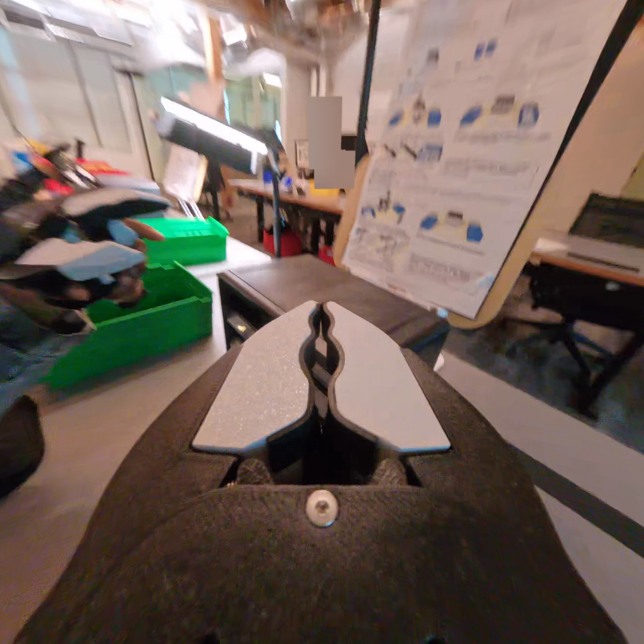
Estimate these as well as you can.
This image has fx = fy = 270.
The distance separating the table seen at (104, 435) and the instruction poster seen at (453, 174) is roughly 63.4 cm.
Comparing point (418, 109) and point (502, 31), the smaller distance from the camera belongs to point (502, 31).
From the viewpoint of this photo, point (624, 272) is 112.0 cm away.
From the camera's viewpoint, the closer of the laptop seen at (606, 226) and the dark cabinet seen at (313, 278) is the dark cabinet.
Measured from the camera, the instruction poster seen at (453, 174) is 41.2 cm away.
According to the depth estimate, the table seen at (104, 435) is 37.8 cm from the camera.
